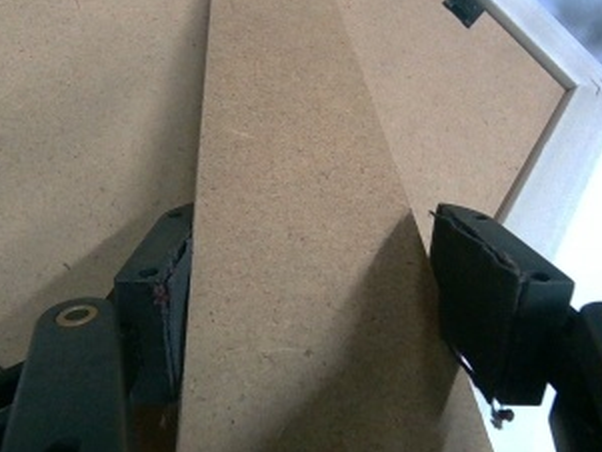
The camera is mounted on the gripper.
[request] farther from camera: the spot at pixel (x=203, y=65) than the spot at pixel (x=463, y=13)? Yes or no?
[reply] no
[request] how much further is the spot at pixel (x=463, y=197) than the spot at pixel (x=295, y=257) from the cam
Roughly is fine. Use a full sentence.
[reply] Along the optical axis, the spot at pixel (x=463, y=197) lies beyond the spot at pixel (x=295, y=257) by 6 centimetres.
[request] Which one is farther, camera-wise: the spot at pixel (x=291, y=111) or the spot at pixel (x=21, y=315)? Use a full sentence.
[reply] Depth comparison of the spot at pixel (x=291, y=111) and the spot at pixel (x=21, y=315): the farther is the spot at pixel (x=291, y=111).
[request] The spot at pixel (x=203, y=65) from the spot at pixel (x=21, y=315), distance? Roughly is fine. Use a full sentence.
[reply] A string stretched from the spot at pixel (x=203, y=65) to the spot at pixel (x=21, y=315) would measure 8 centimetres.
